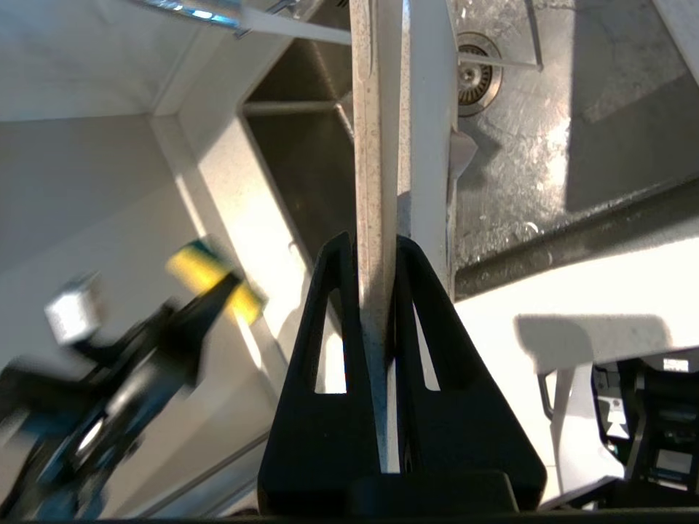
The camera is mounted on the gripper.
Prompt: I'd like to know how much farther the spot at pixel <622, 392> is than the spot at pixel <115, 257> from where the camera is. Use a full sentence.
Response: The range offset of the spot at pixel <622, 392> beyond the spot at pixel <115, 257> is 306mm.

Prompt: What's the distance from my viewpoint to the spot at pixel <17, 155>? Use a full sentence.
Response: The camera sees the spot at pixel <17, 155> at a depth of 725mm.

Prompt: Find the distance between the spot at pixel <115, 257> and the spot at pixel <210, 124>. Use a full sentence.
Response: distance from the spot at pixel <115, 257> to the spot at pixel <210, 124> is roughly 291mm

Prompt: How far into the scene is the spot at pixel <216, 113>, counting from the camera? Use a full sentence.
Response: From the lens, the spot at pixel <216, 113> is about 818mm away.

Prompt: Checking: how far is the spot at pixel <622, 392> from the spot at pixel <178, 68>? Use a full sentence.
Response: The spot at pixel <622, 392> and the spot at pixel <178, 68> are 1139mm apart.

